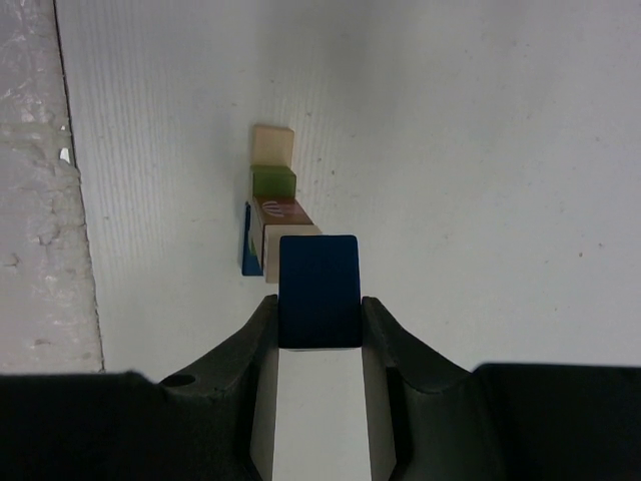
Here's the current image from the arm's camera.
Q: Pick the farther one: the grey strip seen at [40, 180] or point [429, 130].
A: point [429, 130]
Q: Pick the farther one: point [92, 147] or the dark blue block seen at [318, 291].
A: point [92, 147]
Q: Pick the farther one: point [415, 176] or point [583, 323].
A: point [583, 323]
Q: Pick the farther one: point [518, 214] or point [129, 282].
A: point [518, 214]
Q: So how far away from us is point [525, 296] in this picture in millimetres? Just the number.
A: 437
Q: The grey strip seen at [40, 180] and the dark blue block seen at [318, 291]: distance in millimetres? Just the number.
A: 234
